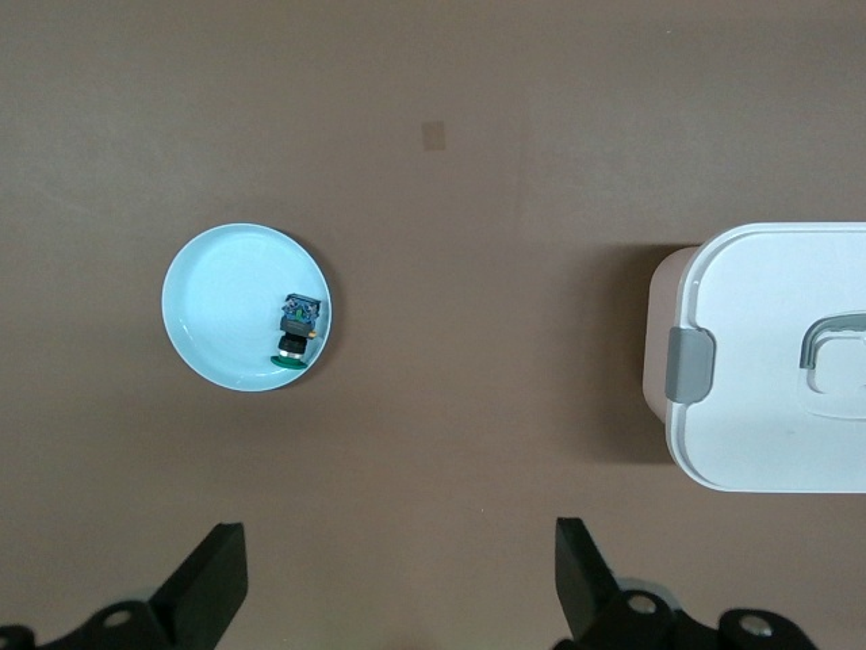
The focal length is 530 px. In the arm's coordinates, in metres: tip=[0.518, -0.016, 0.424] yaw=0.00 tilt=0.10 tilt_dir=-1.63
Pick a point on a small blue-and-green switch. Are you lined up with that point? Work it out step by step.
Small blue-and-green switch: at (299, 327)
Where the gripper would land: (430, 314)
Error right in the image ~ -0.138 m
Error up in the image ~ -0.006 m
Image right, in the arm's axes = (cos(yaw), sin(yaw)) = (cos(0.00), sin(0.00)) = (1.000, 0.000)
Image up, in the arm's axes = (-sin(yaw), cos(yaw)) = (0.000, 1.000)
Move = error right * image right + error up * image up = -0.138 * (1.000, 0.000) + (-0.006) * (0.000, 1.000) = (-0.138, -0.006) m
Goal = tip + move = (0.518, -0.016) + (-0.138, -0.006) = (0.380, -0.022) m
Distance to move = sqrt((-0.138)**2 + (-0.006)**2) = 0.138 m
Lined up (within 0.02 m)? 0.138 >= 0.02, so no
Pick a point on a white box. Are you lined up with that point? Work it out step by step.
White box: at (771, 355)
Where the gripper would land: (430, 314)
Error right in the image ~ 0.292 m
Error up in the image ~ -0.017 m
Image right, in the arm's axes = (cos(yaw), sin(yaw)) = (cos(0.00), sin(0.00)) = (1.000, 0.000)
Image up, in the arm's axes = (-sin(yaw), cos(yaw)) = (0.000, 1.000)
Move = error right * image right + error up * image up = 0.292 * (1.000, 0.000) + (-0.017) * (0.000, 1.000) = (0.292, -0.017) m
Goal = tip + move = (0.518, -0.016) + (0.292, -0.017) = (0.810, -0.033) m
Distance to move = sqrt(0.292**2 + (-0.017)**2) = 0.292 m
Lined up (within 0.02 m)? 0.292 >= 0.02, so no
